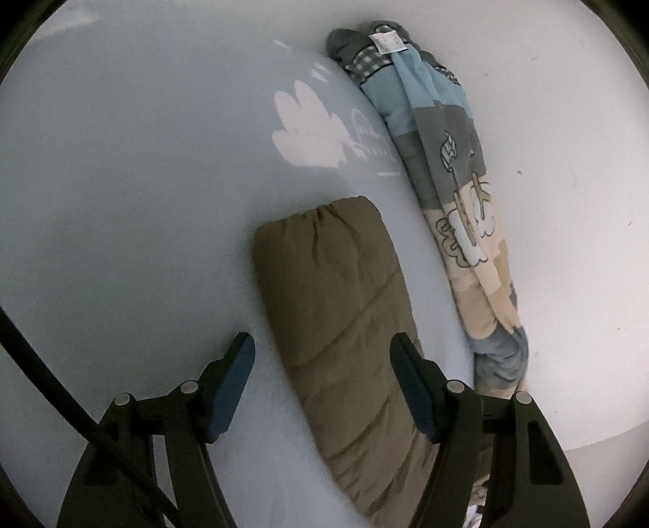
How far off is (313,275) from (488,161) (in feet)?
2.834

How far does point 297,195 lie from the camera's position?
17.7 cm

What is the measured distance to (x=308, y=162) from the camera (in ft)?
0.642

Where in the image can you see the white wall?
(568,163)

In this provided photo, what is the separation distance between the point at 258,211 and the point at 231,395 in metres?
0.108

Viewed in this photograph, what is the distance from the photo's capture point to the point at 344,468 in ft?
0.429

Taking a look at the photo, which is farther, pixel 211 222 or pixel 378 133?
pixel 378 133

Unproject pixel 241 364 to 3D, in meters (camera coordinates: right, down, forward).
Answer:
(-0.034, 0.039, 0.096)

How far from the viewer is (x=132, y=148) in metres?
0.092

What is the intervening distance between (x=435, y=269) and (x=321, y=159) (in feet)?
0.867

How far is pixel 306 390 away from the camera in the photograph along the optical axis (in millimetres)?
127

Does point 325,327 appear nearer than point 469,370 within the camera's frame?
Yes

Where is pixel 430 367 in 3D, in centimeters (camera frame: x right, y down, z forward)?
(4.1, 3.6, 8.3)

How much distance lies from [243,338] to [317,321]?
4.2 centimetres

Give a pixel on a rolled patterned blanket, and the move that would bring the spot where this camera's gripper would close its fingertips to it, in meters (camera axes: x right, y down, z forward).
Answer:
(454,195), offset (0.211, -0.155, 0.214)

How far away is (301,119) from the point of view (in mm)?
204

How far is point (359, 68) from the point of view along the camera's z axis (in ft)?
1.027

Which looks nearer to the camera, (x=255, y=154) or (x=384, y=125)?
(x=255, y=154)

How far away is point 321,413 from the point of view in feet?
0.420
